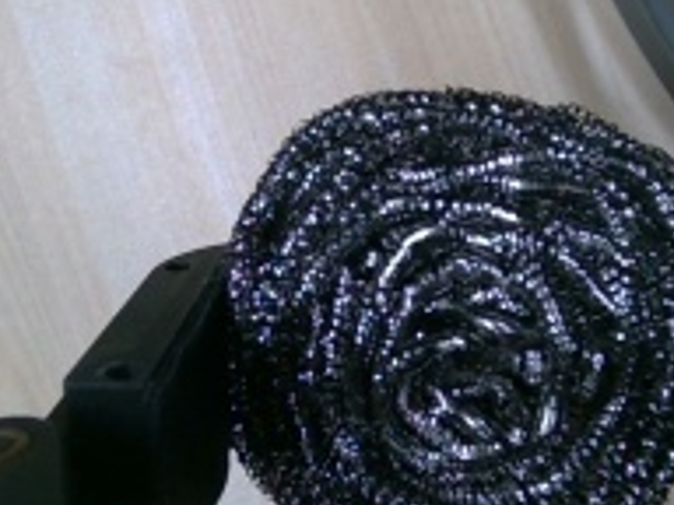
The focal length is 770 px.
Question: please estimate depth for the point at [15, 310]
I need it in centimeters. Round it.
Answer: about 19 cm

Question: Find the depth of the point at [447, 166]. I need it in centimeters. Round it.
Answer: about 7 cm

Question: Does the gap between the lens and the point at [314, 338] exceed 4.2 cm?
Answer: yes

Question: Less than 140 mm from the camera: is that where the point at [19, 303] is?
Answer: no

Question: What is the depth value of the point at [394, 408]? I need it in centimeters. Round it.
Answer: about 7 cm

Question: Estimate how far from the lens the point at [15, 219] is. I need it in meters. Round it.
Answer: about 0.18 m

